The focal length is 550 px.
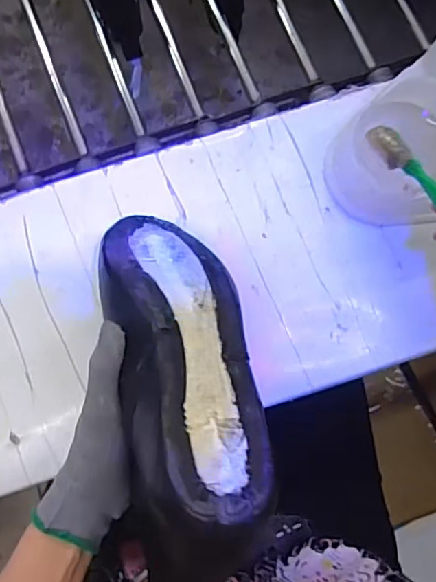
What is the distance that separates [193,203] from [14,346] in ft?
0.621

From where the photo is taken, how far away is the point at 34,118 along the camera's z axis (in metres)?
0.667

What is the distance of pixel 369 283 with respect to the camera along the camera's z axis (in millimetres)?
462

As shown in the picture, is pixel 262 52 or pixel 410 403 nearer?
pixel 262 52

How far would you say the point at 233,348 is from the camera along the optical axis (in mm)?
338

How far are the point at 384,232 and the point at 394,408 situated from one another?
22.10 inches

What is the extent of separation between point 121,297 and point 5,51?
0.492 metres

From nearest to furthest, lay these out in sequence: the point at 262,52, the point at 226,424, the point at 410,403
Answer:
the point at 226,424
the point at 262,52
the point at 410,403

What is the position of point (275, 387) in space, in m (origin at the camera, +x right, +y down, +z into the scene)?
(0.045, 0.075, 0.443)

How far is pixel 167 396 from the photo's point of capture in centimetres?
30.3

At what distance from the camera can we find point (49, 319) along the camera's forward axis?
439 millimetres

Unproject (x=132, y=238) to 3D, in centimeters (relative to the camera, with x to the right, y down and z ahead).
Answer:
(-6.4, -3.9, 40.0)

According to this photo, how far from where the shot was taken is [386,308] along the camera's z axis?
1.505ft

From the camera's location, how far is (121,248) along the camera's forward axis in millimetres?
386

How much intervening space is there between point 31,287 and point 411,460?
0.741 meters

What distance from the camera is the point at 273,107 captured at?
1.633 feet

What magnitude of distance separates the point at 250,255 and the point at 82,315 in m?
0.147

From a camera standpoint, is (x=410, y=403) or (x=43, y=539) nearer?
(x=43, y=539)

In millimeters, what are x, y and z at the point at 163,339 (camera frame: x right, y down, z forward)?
(-34, 29, 330)

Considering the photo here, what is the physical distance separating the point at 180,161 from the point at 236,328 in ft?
0.599

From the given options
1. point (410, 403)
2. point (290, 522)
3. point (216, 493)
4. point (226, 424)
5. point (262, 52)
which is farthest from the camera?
point (410, 403)

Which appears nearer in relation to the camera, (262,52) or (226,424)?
(226,424)

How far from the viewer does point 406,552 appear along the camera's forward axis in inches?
52.43
